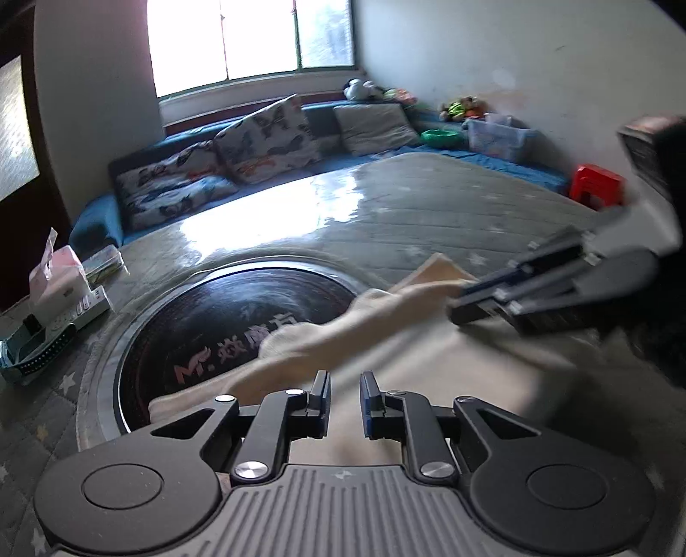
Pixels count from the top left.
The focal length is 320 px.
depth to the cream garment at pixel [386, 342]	22 cm.
